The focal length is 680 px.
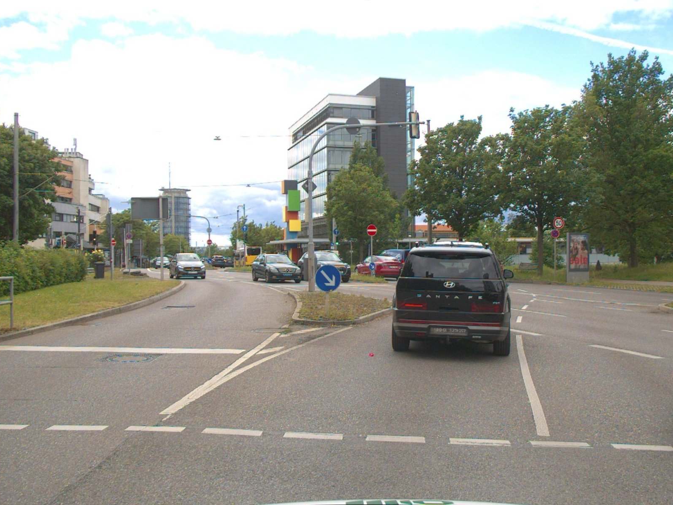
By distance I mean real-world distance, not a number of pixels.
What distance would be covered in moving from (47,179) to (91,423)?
50.7m

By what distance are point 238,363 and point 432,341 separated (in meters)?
2.85

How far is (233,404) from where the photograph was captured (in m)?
7.31

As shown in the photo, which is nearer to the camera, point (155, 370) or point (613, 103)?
point (155, 370)

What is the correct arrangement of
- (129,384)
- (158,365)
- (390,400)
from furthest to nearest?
1. (158,365)
2. (129,384)
3. (390,400)

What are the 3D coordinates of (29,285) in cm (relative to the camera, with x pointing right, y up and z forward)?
(-1110, -113, 2510)

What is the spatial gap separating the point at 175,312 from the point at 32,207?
34641mm

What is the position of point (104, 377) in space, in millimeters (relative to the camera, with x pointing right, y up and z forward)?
(-2986, -1540, 8918)

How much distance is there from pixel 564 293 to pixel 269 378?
22037mm

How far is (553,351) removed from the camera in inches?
467

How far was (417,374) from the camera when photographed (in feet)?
31.0

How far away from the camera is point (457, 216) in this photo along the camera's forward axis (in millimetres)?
44876

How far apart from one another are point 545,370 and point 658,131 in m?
35.8

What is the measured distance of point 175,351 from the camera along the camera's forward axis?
11382 mm

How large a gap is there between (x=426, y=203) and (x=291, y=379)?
38.0m

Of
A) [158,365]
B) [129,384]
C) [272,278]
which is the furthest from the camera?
[272,278]

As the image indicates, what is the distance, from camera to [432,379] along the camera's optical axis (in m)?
9.11

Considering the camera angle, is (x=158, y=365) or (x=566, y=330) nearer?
(x=158, y=365)

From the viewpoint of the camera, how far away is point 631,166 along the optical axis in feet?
137

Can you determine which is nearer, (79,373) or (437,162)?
(79,373)

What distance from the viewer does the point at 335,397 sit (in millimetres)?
7878

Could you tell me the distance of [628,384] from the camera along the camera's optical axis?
28.8 ft

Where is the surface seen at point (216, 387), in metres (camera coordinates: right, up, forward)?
(-1.45, -1.55, 8.28)
